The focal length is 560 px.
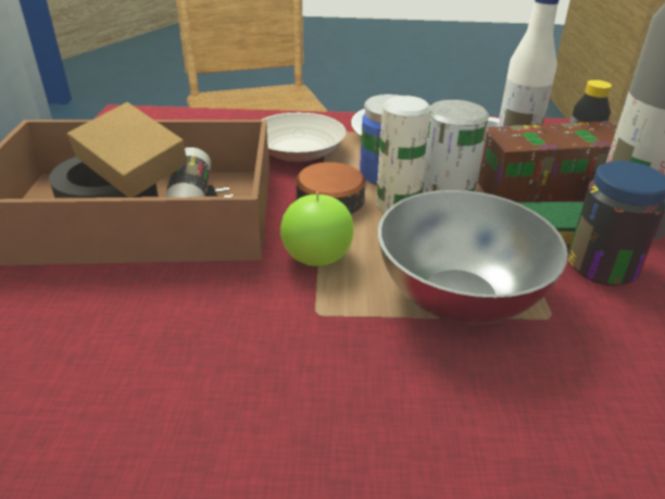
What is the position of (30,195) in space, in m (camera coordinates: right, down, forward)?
(-0.369, -0.067, 0.697)

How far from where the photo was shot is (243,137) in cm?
72.5

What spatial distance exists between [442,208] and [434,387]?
0.20 meters

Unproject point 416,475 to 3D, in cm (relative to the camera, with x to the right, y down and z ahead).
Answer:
(5.9, 15.8, 39.8)

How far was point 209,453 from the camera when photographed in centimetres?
41.1

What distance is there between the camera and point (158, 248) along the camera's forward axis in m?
0.58

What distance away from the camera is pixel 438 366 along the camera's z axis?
1.574 ft

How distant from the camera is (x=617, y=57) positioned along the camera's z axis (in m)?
2.48

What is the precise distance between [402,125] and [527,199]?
0.686 ft

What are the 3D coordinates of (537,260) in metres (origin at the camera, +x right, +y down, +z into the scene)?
(0.200, 0.010, 0.542)

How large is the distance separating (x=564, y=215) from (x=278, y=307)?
0.34 meters

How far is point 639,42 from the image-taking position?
7.556 feet

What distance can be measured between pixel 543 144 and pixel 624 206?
0.18m

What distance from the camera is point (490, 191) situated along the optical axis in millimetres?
704

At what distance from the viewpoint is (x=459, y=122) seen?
0.64 meters

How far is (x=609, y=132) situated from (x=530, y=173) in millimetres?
130

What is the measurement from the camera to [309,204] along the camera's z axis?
1.833 feet
